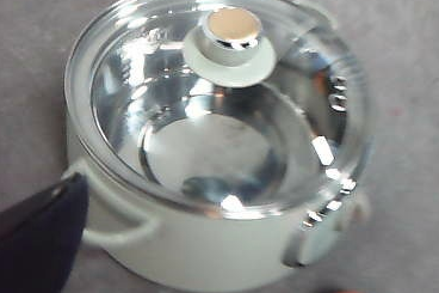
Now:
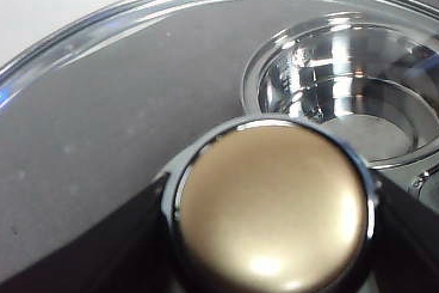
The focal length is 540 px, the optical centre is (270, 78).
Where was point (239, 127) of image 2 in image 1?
moved
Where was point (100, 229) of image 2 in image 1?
on the gripper
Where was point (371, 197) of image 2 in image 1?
moved
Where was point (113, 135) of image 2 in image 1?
out of view
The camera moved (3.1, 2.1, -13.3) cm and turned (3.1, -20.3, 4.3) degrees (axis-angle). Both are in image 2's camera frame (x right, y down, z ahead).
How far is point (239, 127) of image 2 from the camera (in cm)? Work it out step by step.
Same point in image 1: it moved, so can't triangulate
Depth by eye ≈ 11.6 cm
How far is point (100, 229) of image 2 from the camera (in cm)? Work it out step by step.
Same point in image 1: it moves with the camera, so can't triangulate
Depth by eye ≈ 10.0 cm
